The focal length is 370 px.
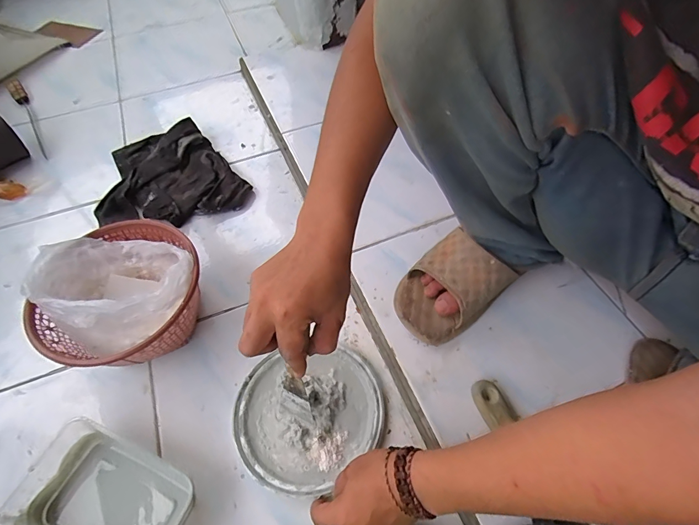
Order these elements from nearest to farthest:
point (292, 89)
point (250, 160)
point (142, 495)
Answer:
point (142, 495)
point (250, 160)
point (292, 89)

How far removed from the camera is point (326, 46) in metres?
0.882

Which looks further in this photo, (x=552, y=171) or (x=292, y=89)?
(x=292, y=89)

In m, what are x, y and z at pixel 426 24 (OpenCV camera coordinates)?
(0.041, -0.128, 0.202)

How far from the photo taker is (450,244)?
483 mm

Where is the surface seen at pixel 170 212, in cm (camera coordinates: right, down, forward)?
(-29.1, -8.1, 61.1)

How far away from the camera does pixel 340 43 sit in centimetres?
89.0

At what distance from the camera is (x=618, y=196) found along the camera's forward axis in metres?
0.281

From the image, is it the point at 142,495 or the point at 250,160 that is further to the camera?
the point at 250,160

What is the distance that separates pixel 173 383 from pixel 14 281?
33.5 cm

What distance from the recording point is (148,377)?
48.3cm

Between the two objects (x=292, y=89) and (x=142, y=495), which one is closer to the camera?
(x=142, y=495)

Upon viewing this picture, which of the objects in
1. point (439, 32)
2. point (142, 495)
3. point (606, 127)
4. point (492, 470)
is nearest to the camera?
point (439, 32)

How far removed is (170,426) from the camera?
0.449m

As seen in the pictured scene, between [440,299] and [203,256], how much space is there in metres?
0.362

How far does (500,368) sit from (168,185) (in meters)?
0.604

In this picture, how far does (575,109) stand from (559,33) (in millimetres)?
44

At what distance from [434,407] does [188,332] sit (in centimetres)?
32.7

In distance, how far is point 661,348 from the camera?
443 mm

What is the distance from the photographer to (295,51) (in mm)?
891

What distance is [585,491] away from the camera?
22.4cm

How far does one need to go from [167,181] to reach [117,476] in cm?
45.9

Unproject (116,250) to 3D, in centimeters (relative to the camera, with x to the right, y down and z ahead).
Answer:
(-30.4, -1.5, 48.8)
